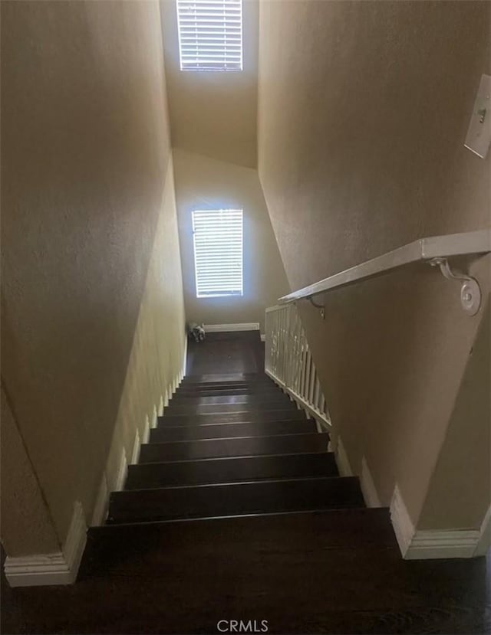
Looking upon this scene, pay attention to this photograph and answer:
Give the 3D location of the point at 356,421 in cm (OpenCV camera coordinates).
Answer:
(46, 43, 163)

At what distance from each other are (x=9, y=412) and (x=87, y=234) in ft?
2.26

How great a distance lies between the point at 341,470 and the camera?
1.85m

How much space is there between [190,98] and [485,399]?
4.44 meters

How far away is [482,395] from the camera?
86 centimetres

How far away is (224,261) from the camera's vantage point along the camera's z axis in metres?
6.18

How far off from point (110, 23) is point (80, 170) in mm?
1001

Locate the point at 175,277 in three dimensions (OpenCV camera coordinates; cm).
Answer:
(-89, -50, 495)

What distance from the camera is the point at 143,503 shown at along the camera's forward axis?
61.3 inches

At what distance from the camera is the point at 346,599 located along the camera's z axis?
43.8 inches

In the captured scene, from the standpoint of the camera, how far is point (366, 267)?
1.13 meters

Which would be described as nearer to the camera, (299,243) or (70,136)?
(70,136)

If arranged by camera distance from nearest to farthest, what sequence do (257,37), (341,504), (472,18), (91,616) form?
(472,18) < (91,616) < (341,504) < (257,37)

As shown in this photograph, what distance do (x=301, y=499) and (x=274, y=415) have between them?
1248 millimetres

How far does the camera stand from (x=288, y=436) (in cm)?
223

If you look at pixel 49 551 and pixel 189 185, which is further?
pixel 189 185

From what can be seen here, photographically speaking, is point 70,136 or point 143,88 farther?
point 143,88

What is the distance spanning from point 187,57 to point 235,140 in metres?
0.97

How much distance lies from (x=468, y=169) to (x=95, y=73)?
1.35 m

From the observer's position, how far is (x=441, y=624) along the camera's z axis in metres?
1.06

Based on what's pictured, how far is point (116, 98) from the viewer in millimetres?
1847

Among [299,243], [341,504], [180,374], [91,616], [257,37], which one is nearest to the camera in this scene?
[91,616]

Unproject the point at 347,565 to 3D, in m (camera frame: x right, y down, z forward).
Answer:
(0.31, 0.76, 1.19)
